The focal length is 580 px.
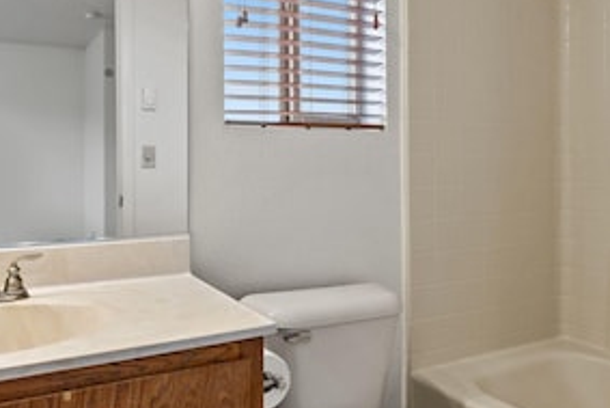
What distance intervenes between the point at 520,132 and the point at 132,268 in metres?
1.50

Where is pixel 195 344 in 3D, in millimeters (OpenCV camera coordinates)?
(-192, 245, 1064)

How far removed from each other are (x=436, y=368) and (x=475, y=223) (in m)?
0.53

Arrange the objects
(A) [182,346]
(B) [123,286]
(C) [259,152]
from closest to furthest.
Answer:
(A) [182,346]
(B) [123,286]
(C) [259,152]

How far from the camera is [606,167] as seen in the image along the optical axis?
2.15 metres

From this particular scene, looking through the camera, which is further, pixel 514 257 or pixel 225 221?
pixel 514 257

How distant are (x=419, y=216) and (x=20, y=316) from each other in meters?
1.25

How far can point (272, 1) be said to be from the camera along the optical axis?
5.66 feet

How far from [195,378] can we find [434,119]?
1293 millimetres

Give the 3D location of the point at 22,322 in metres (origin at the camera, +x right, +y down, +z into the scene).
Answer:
(-0.60, 0.25, 1.29)

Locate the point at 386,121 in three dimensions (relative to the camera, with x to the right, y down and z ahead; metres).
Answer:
(0.28, -0.28, 1.93)

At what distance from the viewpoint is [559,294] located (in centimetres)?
234

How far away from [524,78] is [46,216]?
1737mm

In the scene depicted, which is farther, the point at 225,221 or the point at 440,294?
the point at 440,294

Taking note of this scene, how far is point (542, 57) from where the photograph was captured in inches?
88.5

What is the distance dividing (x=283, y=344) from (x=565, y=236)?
136cm

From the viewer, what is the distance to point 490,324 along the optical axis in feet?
7.15

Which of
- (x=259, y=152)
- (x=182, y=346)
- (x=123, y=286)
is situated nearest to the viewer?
(x=182, y=346)

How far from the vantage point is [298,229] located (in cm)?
182

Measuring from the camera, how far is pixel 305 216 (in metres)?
1.83

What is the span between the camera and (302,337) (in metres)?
1.57

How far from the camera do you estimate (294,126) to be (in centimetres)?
179

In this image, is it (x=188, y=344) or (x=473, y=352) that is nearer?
(x=188, y=344)
